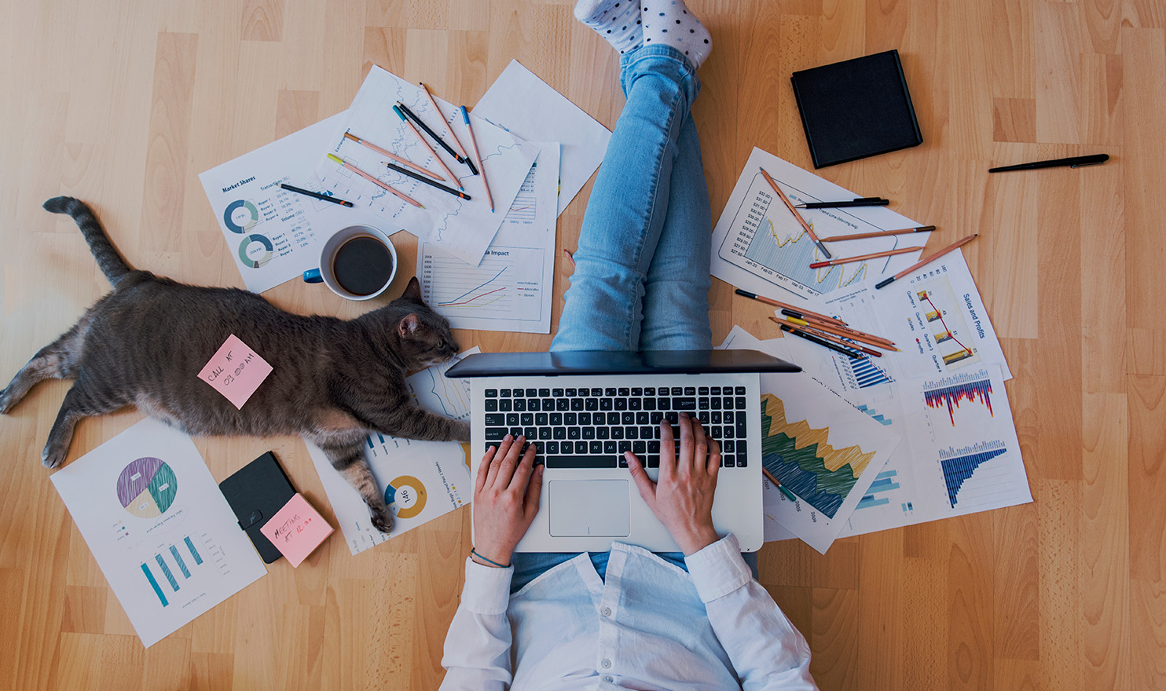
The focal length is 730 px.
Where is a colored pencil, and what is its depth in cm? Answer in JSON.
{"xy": [786, 305], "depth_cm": 111.4}
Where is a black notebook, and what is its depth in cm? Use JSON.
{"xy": [856, 108], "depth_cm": 111.8}
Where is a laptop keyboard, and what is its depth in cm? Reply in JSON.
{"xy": [614, 421], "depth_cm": 91.9}
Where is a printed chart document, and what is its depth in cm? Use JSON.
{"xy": [158, 528], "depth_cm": 109.4}
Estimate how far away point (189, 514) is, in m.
1.10
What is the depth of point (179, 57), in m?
1.15
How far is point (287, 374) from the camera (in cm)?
106.2
